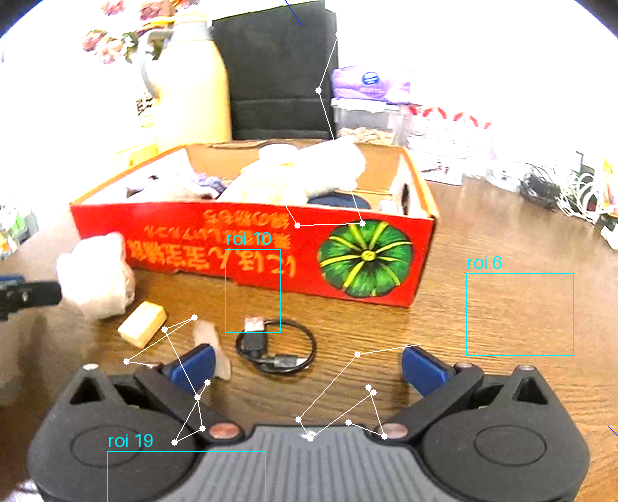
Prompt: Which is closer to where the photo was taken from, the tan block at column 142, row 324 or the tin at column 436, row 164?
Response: The tan block is in front.

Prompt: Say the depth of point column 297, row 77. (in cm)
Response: About 42.1cm.

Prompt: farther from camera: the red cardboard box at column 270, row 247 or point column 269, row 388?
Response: The red cardboard box at column 270, row 247 is further.

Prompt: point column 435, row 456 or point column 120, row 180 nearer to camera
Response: Point column 435, row 456.

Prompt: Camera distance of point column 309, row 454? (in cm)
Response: About 4.9cm.

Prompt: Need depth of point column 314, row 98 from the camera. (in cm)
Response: I'd estimate 43.7cm.

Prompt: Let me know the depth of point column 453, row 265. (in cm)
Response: Estimated at 24.0cm.

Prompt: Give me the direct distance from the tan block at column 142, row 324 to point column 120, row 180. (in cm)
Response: Best guess: 21.3cm.

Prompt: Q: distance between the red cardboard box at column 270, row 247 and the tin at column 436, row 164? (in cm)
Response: My estimate is 38.4cm.

